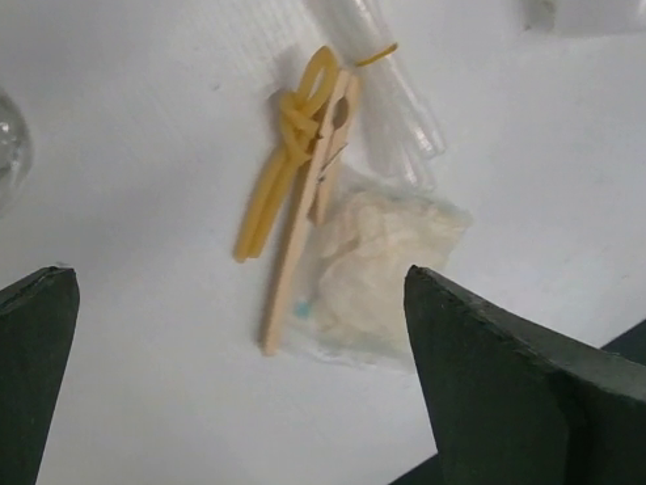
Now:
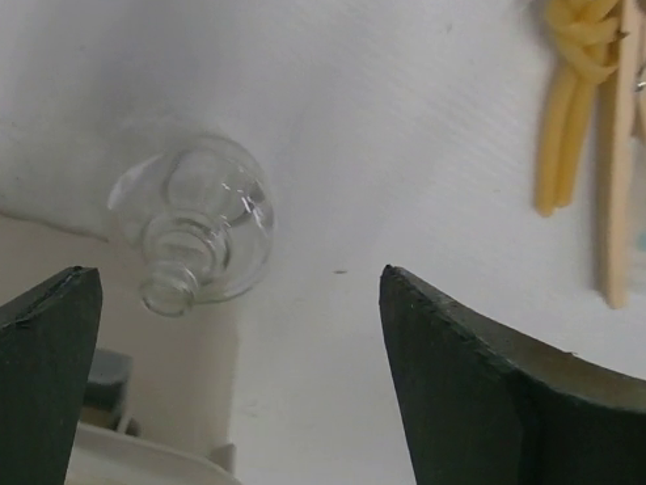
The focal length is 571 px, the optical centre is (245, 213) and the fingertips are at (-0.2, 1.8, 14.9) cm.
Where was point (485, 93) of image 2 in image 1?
[226, 146]
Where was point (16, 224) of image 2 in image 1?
out of view
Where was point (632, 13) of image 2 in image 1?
[327, 125]
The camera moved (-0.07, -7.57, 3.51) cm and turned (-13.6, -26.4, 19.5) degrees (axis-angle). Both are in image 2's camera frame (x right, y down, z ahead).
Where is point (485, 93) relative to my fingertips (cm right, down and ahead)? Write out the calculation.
Same point in image 1: (226, 146)
Lens distortion: small
With the camera's turn undone = (226, 146) rotated by (13.6, 26.4, -19.5) degrees = (456, -48)
Disparity in y = -48 - 93 = -141 px
Pixels from centre = -48 - 213 = -261 px
Depth = (focal length · move down - pixels from centre · move ahead) / disparity = (571 · (-7.57) - (-261) · 3.51) / (-141) = (-4322.47 - (-916.11)) / (-141) = -3406.36 / (-141) = 24.2 cm
Right of the camera = (x - centre x) · depth / focal length = (485 - 245) · 24.2 / 571 = 10.2 cm
Down from the camera = (y - centre y) · depth / focal length = (93 - 213) · 24.2 / 571 = -5.1 cm
From the fingertips = (right, down, depth) - fingertips = (10.2, -5.1, 24.2) - (-0.2, 1.8, 14.9) = (10.4, -6.9, 9.3) cm
If I closed now, would that point be between the fingertips? no
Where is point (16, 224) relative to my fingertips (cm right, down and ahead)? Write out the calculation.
Same point in image 1: out of view, so can't triangulate
Depth by eye ≈ 31.3 cm
Right of the camera = (x - centre x) · depth / focal length = (16 - 245) · 31.3 / 571 = -12.6 cm
Down from the camera = (y - centre y) · depth / focal length = (224 - 213) · 31.3 / 571 = 0.6 cm
From the fingertips = (right, down, depth) - fingertips = (-12.6, 0.6, 31.3) - (-0.2, 1.8, 14.9) = (-12.4, -1.2, 16.4) cm
If I closed now, would that point be between the fingertips? no
